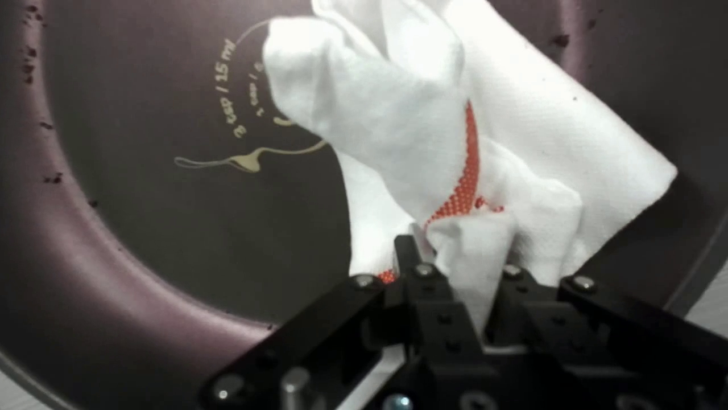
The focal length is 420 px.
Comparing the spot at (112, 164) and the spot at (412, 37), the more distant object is the spot at (112, 164).
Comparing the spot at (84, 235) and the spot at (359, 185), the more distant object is the spot at (84, 235).
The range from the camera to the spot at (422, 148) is 5.8 in.
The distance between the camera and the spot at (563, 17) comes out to 6.0 in.
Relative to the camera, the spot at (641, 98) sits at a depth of 5.6 in.
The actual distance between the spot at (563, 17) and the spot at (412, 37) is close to 2.3 in.
